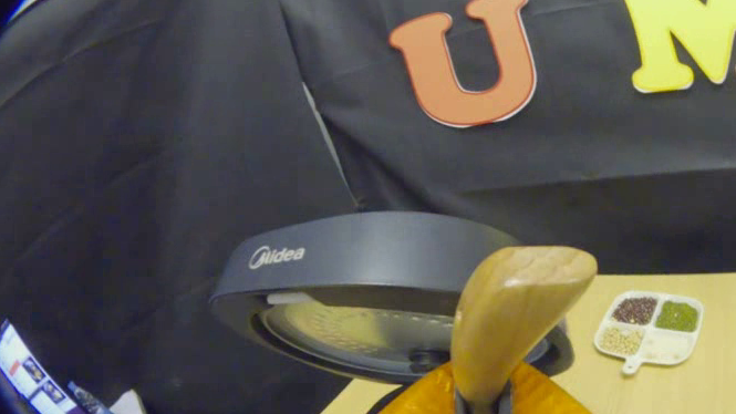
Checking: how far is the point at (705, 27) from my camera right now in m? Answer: 0.323
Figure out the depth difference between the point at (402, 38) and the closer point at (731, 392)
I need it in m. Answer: 0.478
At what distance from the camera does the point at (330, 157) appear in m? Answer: 0.870
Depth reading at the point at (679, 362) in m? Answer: 0.289
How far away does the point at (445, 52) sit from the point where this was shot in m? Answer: 0.639
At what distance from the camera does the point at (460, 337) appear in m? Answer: 0.098
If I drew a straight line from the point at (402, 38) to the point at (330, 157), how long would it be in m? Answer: 0.361
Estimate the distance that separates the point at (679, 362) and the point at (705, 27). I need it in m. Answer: 0.647
